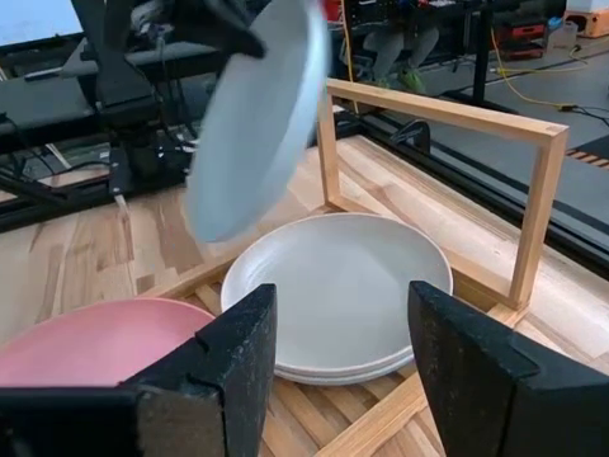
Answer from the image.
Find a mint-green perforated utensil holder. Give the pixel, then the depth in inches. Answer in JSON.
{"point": null, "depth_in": null}
Between the spot at pixel [415, 418] and the spot at pixel [78, 135], what's closest to the camera? Answer in JSON.
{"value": "spot at pixel [415, 418]"}
